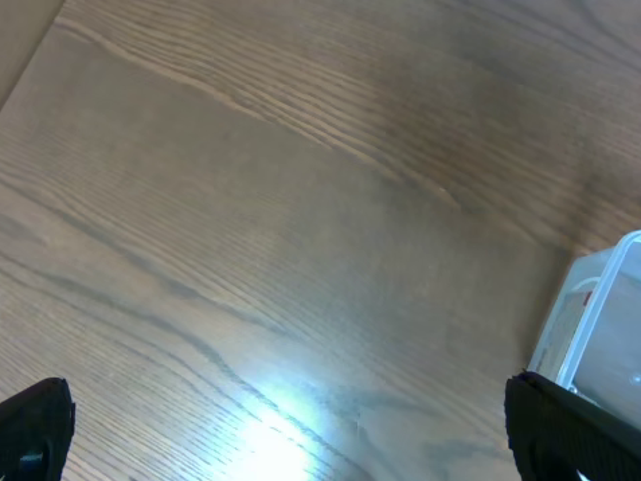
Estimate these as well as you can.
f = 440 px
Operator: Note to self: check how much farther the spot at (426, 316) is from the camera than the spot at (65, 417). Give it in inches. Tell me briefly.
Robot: Around 12.8 inches, I think.
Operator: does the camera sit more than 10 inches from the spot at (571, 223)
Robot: Yes
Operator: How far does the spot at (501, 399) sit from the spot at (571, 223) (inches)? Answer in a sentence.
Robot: It comes to 6.9 inches.
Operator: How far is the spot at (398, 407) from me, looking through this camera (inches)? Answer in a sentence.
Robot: It's 16.0 inches away.
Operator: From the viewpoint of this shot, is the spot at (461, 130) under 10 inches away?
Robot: No
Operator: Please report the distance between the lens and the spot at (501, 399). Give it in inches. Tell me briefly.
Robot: Maybe 15.7 inches.
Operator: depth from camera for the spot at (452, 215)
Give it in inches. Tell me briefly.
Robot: Roughly 16.9 inches from the viewpoint.
